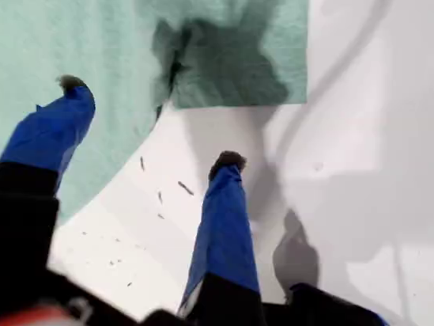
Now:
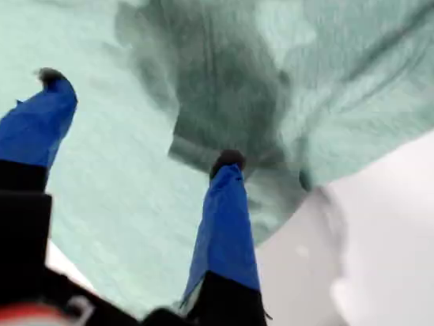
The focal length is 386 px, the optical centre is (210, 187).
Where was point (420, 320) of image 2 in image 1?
[317, 149]
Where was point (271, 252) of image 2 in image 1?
[181, 126]
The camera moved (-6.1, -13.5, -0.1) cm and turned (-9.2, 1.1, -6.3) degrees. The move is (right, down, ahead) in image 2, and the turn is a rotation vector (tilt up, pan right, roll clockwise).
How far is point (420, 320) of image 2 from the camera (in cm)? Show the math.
In image 1: (317, 149)
Lens distortion: small
Corrected for the turn = (317, 149) rotated by (9.2, -1.1, 6.3) degrees = (319, 97)
Shift in y = 97 − 320 = -223 px
Pixels from centre = 97 − 187 = -90 px
Depth = (focal length × move down − pixels from centre × move ahead) / shift = (386 × (-13.5) − (-90) × (-0.1)) / (-223) = (-5211 − 9) / (-223) = -5220 / (-223) = 23.4 cm
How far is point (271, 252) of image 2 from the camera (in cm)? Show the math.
In image 1: (181, 126)
Lens distortion: small
Corrected for the turn = (181, 126) rotated by (9.2, -1.1, 6.3) degrees = (183, 57)
Shift in y = 57 − 252 = -195 px
Pixels from centre = 57 − 187 = -130 px
Depth = (focal length × move down − pixels from centre × move ahead) / shift = (386 × (-13.5) − (-130) × (-0.1)) / (-195) = (-5211 − 13) / (-195) = -5224 / (-195) = 26.8 cm
